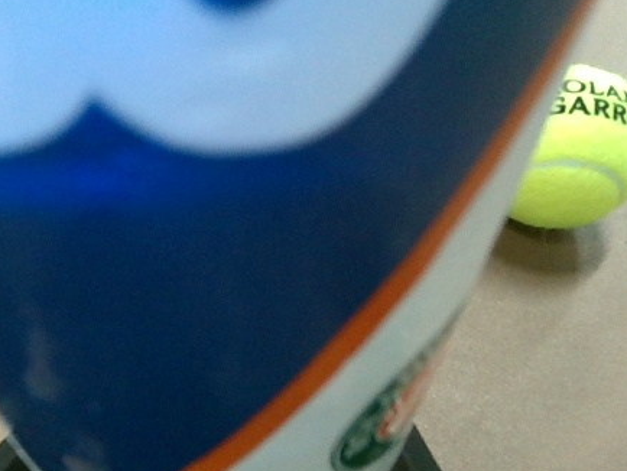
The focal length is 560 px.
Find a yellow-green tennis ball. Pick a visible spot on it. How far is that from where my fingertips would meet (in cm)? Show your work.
Where the fingertips would meet: pixel (220, 453), depth ≈ 16.4 cm
Yellow-green tennis ball: pixel (595, 149), depth ≈ 20.4 cm
Ahead = object depth - fingertip depth = 20.4 - 16.4 = 4.0 cm
Right of the fingertips ≈ 13.5 cm
Down from the fingertips ≈ -9.6 cm
Straight-line distance = √(ahead² + right² + down²) = √(4.0² + 13.5² + (-9.6)²) = 17.0 cm
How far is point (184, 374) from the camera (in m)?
0.07
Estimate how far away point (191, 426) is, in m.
0.08
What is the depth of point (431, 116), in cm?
6.4
